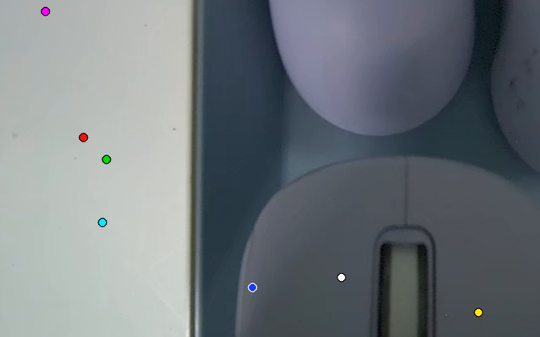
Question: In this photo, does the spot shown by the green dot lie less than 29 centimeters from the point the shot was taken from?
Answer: yes

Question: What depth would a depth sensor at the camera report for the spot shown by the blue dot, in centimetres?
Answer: 8.0 centimeters

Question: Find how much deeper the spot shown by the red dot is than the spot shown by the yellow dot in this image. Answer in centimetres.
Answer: 10.1 centimeters

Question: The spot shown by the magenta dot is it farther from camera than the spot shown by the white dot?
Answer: yes

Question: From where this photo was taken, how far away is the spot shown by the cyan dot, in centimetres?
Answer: 17.6 centimeters

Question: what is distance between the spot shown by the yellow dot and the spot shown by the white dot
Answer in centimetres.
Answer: 2.5 centimeters

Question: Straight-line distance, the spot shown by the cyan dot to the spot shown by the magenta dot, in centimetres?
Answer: 7.0 centimeters

